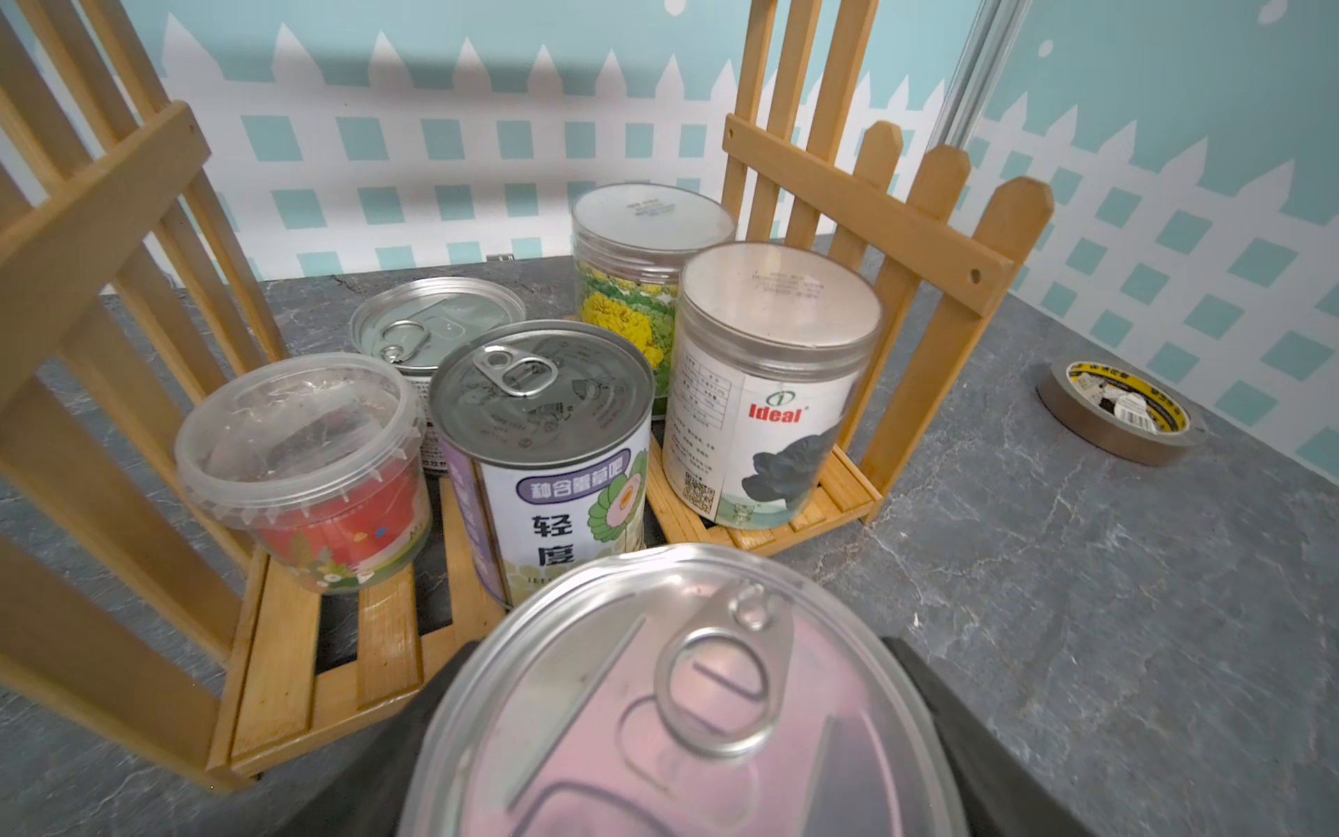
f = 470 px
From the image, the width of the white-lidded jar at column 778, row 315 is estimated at 2.8 in.
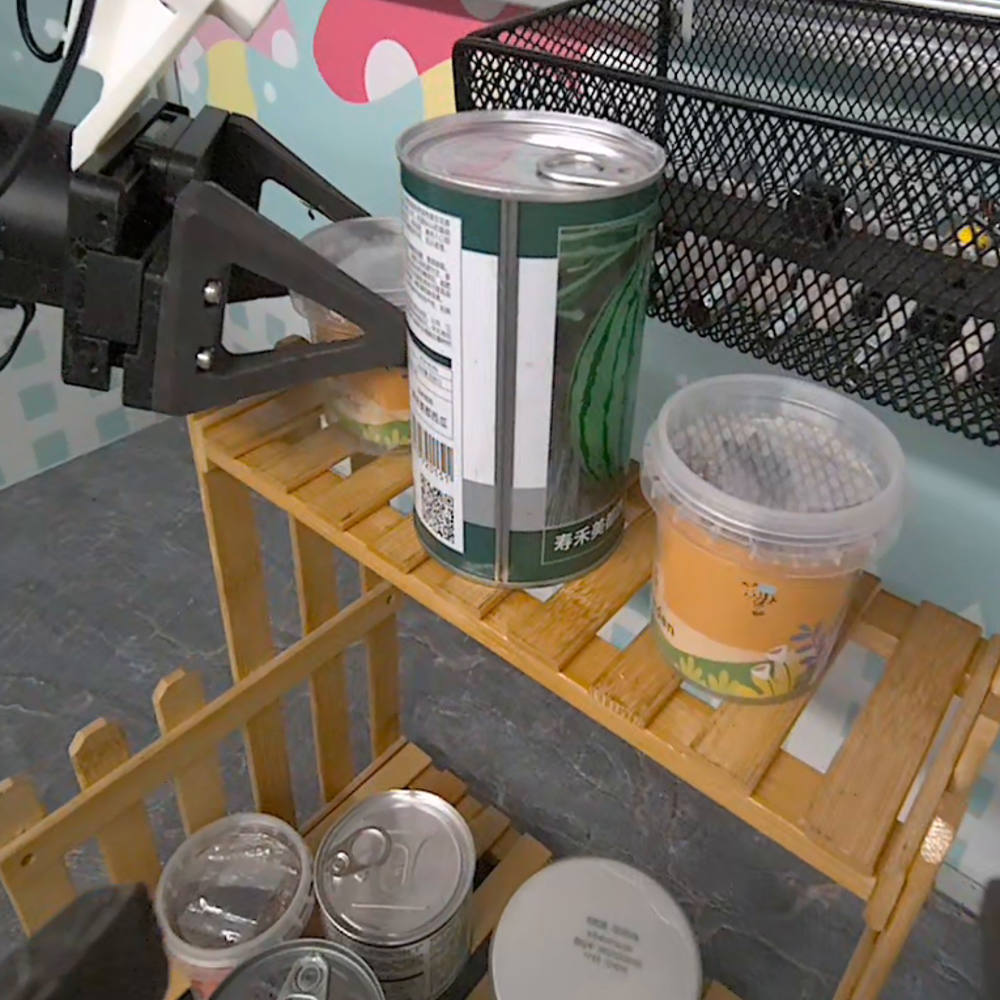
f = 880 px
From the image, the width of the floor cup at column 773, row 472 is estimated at 2.3 in.
